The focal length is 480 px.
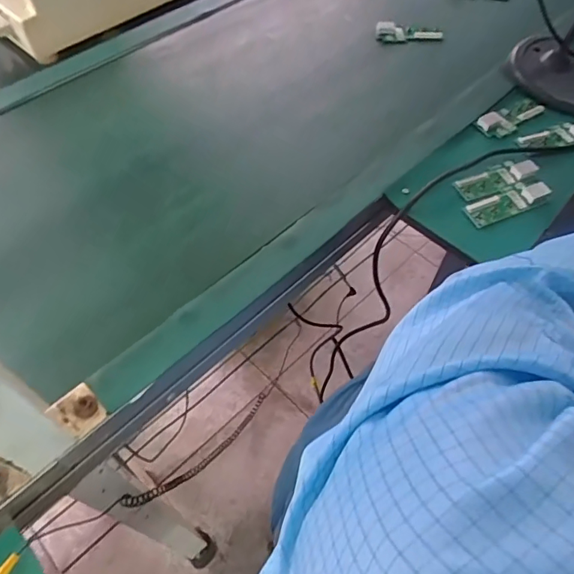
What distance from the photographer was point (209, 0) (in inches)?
31.43

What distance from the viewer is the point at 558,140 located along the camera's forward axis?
1.953ft

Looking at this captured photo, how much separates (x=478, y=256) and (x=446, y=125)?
0.216m

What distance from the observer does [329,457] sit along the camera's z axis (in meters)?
0.162

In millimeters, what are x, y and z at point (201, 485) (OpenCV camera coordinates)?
(-187, 435, 1053)

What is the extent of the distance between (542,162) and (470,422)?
0.532 metres

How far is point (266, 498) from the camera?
106.4 cm

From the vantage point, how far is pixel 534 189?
53.8 centimetres

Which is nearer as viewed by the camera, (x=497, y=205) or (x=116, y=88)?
(x=497, y=205)

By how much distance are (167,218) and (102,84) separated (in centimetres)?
27.6

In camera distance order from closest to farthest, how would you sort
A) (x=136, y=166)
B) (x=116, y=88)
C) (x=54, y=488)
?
(x=54, y=488), (x=136, y=166), (x=116, y=88)

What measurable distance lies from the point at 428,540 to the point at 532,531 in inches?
0.85

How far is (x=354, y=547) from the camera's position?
117 mm

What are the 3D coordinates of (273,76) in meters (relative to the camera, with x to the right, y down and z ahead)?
(-0.019, -0.300, 0.685)

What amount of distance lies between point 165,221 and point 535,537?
49.2 centimetres

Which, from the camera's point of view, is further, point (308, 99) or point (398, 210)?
point (308, 99)

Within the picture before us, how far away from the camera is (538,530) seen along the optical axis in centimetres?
10.2

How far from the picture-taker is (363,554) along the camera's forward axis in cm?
11.3

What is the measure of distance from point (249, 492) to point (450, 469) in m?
1.042

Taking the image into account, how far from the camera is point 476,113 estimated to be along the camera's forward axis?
62.2cm

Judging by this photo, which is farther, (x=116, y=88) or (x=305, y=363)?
(x=305, y=363)

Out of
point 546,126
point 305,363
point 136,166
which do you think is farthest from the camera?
point 305,363

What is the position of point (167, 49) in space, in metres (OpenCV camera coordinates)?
(-0.171, -0.340, 0.690)
